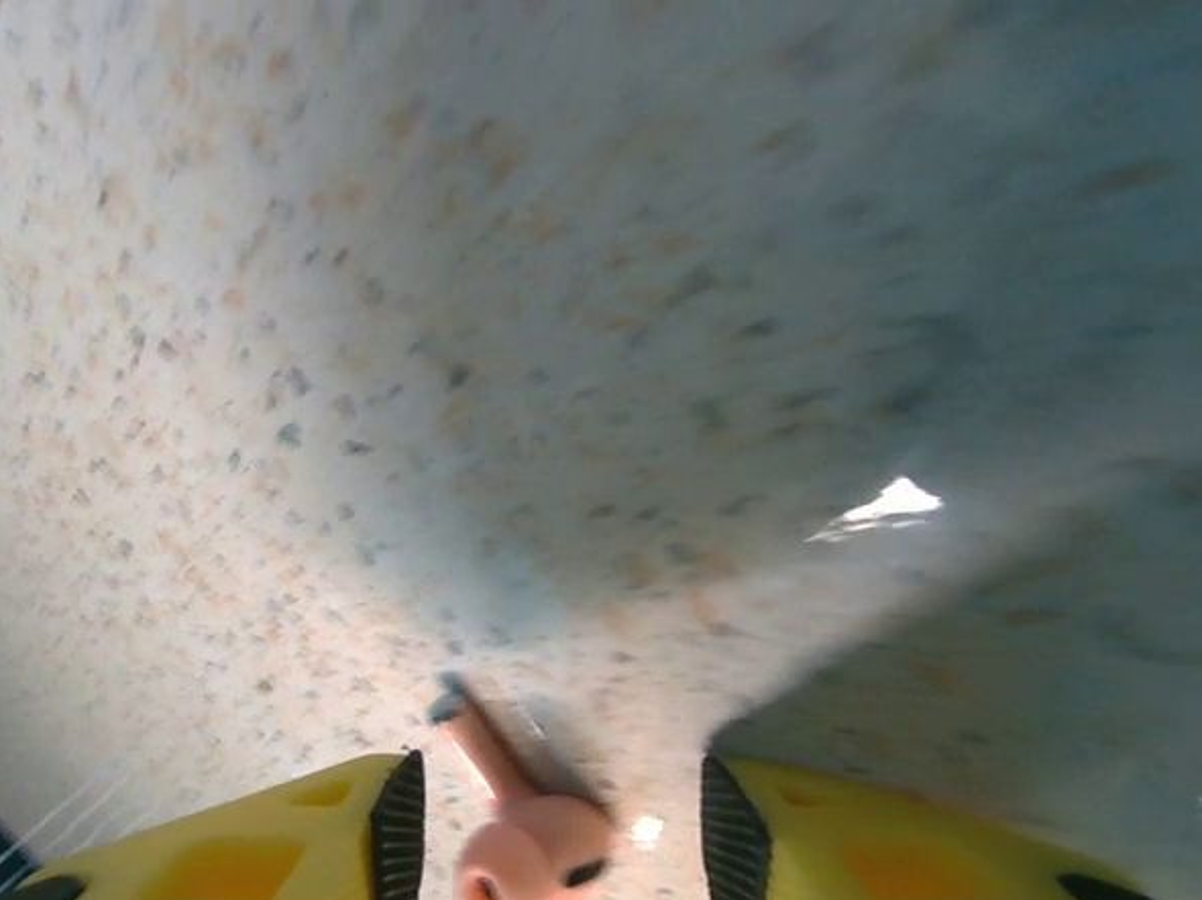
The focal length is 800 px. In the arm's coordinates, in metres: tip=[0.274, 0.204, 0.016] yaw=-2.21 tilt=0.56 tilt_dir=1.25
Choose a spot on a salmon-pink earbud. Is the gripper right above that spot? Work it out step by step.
Salmon-pink earbud: at (526, 846)
Going straight down, the gripper lands at: (602, 735)
Offset right in the picture ≈ -0.004 m
Offset up in the picture ≈ -0.012 m
Picture right, in the arm's axes = (cos(yaw), sin(yaw)) = (cos(-2.21), sin(-2.21)) = (-0.597, -0.803)
Picture up, in the arm's axes = (-sin(yaw), cos(yaw)) = (0.803, -0.597)
Move = offset right * picture right + offset up * picture up = -0.004 * (-0.597, -0.803) + (-0.012) * (0.803, -0.597) = (-0.007, 0.010) m
New position = tip + move = (0.274, 0.204) + (-0.007, 0.010) = (0.267, 0.214) m
Length of the move = sqrt((-0.007)^2 + 0.010^2) = 0.012 m
Lined up (within 0.02 m)? 0.012 < 0.02, so yes
